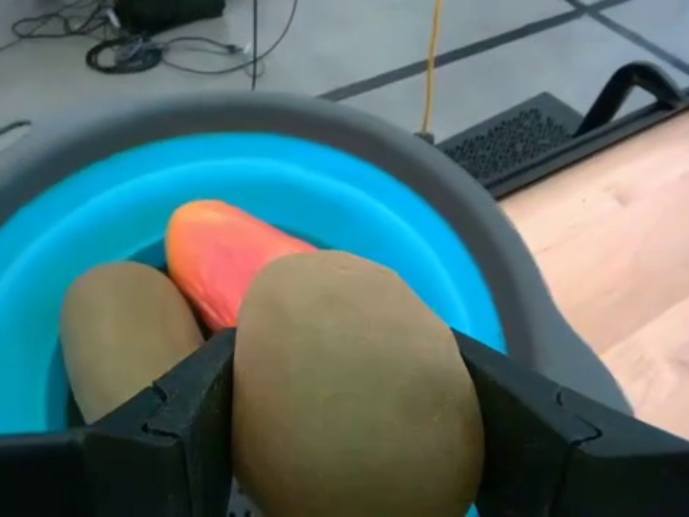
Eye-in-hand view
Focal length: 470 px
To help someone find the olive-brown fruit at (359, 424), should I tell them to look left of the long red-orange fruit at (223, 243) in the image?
no
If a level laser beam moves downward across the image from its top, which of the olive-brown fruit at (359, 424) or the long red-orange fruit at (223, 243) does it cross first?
the long red-orange fruit
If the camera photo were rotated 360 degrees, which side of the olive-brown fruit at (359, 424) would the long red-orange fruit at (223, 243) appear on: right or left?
left
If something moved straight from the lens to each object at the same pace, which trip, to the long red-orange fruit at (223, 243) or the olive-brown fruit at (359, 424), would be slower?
the long red-orange fruit
